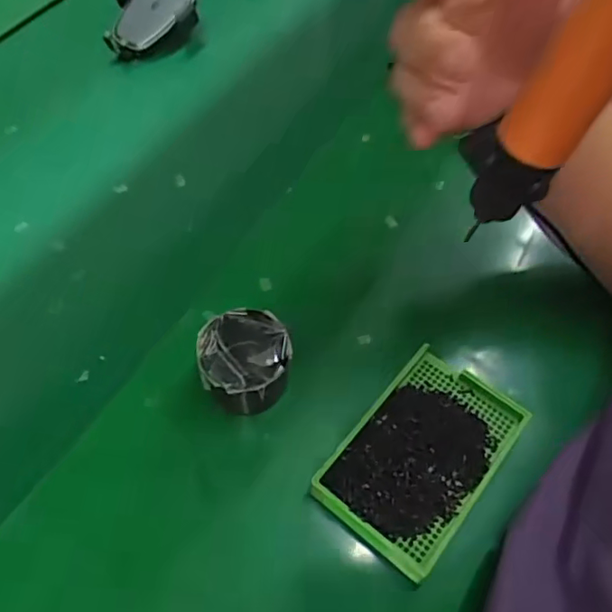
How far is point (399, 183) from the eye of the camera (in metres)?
0.605

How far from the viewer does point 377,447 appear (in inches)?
15.45

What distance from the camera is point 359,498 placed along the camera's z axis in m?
0.370

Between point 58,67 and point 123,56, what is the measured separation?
0.301ft

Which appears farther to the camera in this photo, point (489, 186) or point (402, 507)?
point (402, 507)

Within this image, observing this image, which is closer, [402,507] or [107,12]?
[402,507]

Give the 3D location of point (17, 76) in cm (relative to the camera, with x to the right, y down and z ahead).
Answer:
(-35.1, -27.9, 69.6)

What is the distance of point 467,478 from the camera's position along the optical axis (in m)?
0.386

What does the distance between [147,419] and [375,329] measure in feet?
0.732

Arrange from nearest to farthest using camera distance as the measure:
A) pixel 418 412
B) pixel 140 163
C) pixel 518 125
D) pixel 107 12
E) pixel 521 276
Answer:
pixel 518 125, pixel 418 412, pixel 521 276, pixel 107 12, pixel 140 163

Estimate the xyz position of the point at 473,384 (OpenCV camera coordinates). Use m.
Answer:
(0.123, 0.057, 0.421)

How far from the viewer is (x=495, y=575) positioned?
0.339 m

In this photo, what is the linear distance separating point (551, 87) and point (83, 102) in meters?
0.661

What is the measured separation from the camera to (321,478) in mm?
376

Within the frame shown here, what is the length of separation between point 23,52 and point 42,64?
0.074ft

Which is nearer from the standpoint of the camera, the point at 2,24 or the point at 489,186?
the point at 489,186

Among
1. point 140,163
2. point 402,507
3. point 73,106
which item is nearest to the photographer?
point 402,507

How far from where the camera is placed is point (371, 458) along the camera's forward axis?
388 millimetres

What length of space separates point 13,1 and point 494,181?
67.8 cm

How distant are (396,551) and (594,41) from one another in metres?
0.293

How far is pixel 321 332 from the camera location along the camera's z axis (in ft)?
1.765

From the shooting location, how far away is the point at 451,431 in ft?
1.314

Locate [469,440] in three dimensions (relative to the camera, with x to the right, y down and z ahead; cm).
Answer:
(11.4, 9.4, 39.9)
